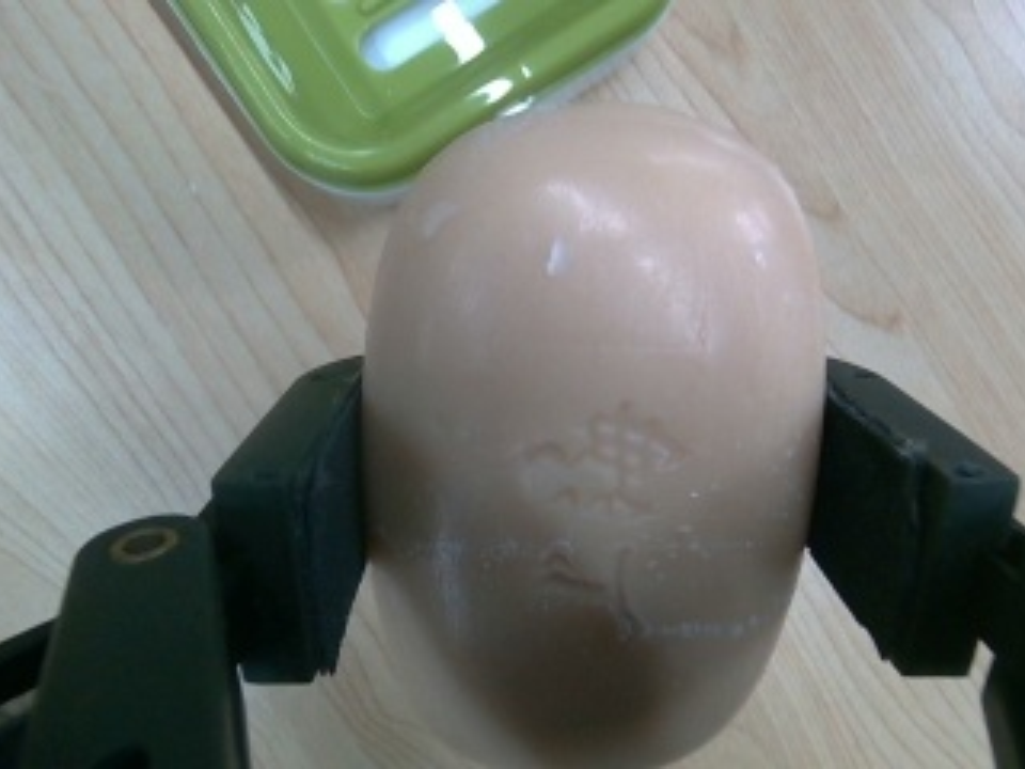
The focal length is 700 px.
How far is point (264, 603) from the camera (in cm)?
7.0
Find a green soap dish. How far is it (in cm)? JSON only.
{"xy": [363, 78], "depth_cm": 15.7}
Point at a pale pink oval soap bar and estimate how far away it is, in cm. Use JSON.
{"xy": [594, 386], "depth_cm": 7.4}
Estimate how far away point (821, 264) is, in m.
0.179
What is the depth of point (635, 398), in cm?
7.4
